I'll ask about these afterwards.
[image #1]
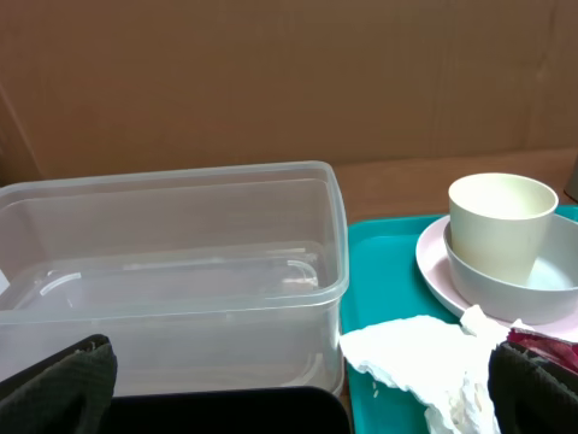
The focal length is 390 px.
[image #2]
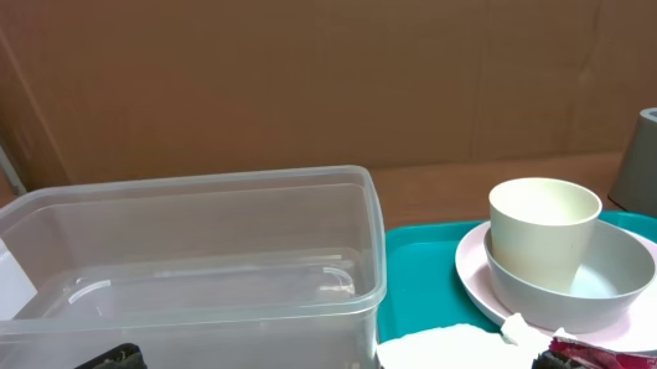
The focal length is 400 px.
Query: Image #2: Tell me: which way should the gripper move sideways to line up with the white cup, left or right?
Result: Right.
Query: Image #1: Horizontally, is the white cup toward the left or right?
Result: Right.
